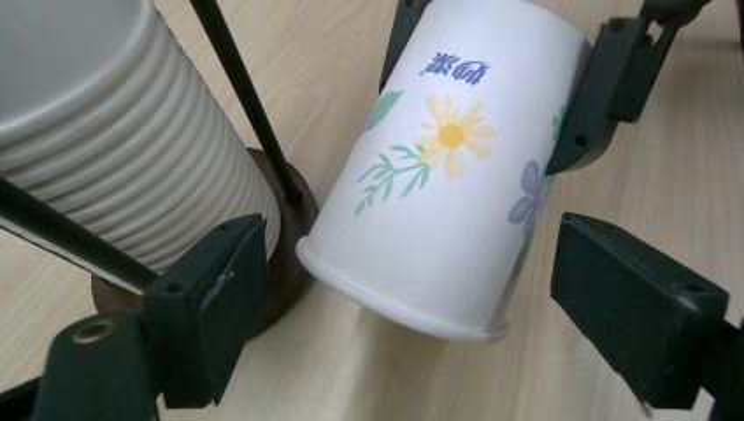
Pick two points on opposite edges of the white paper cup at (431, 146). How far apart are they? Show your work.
Actual size ≈ 5.1 cm
Endpoints: (370, 116), (543, 202)
Size in pixels = √((543 − 370)² + (202 − 116)²) = 193 px
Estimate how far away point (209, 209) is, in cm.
12.6
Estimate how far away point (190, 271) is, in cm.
6.9
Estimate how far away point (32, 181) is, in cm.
8.5
